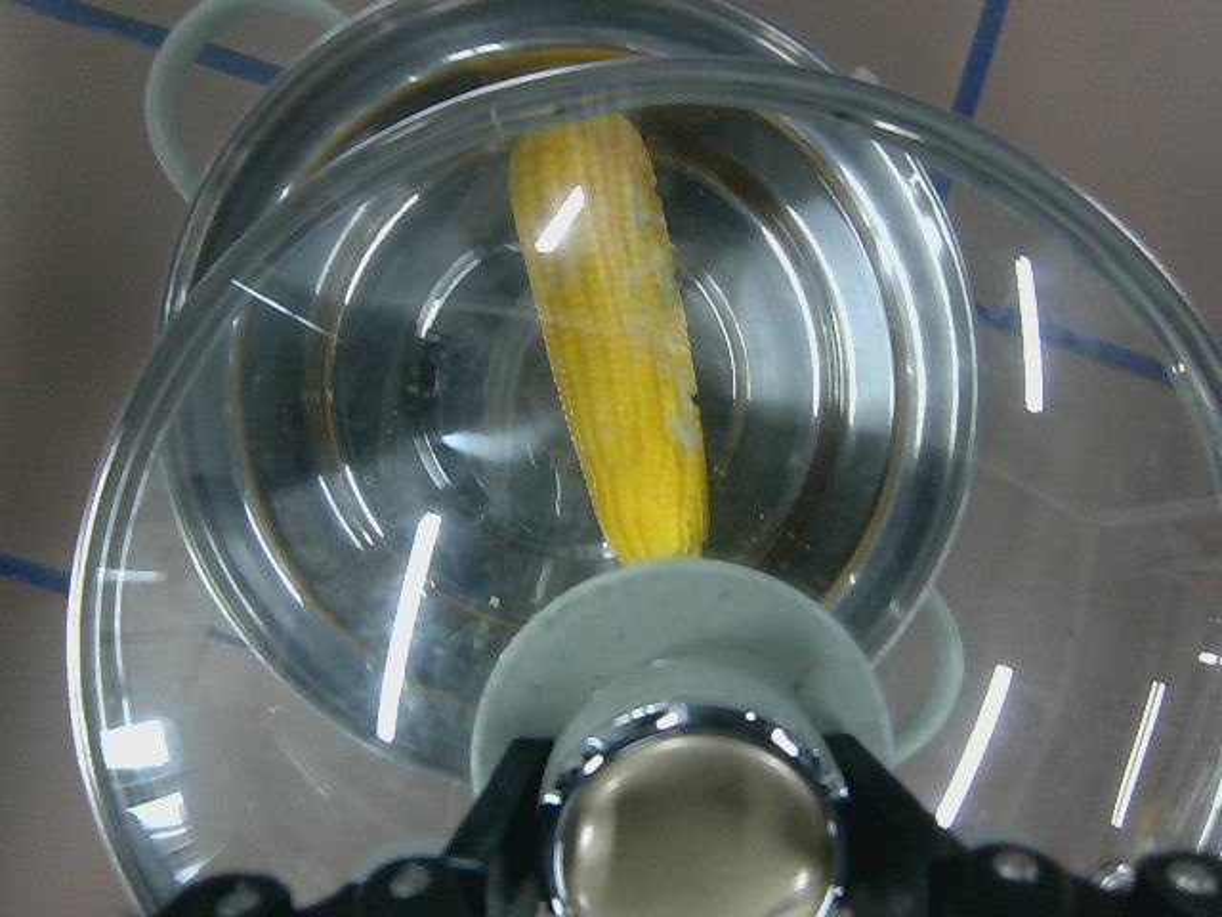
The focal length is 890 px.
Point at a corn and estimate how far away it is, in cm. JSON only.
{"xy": [587, 209], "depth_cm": 29.3}
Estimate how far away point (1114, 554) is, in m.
0.406
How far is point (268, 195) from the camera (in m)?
0.254
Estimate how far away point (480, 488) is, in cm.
32.7
